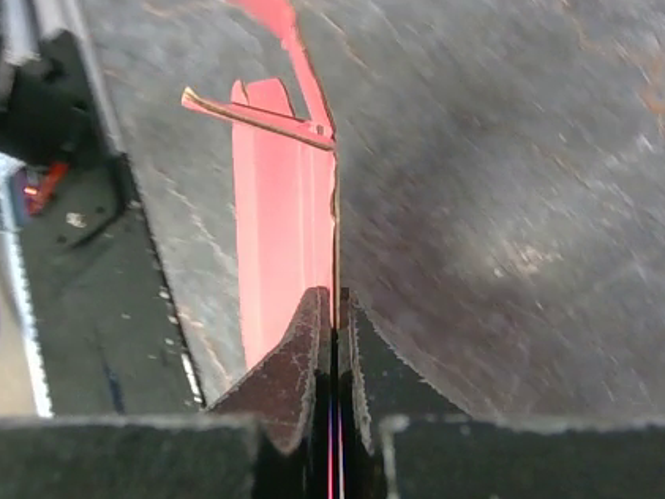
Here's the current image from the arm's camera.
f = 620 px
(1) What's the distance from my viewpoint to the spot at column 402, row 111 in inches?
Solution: Approximately 14.2 inches
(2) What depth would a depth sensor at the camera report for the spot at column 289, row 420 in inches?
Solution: Approximately 3.0 inches
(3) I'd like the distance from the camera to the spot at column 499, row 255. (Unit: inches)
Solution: Approximately 12.4 inches
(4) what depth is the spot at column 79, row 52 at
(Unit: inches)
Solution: Approximately 19.9 inches
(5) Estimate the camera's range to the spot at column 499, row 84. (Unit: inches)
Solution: Approximately 13.2 inches
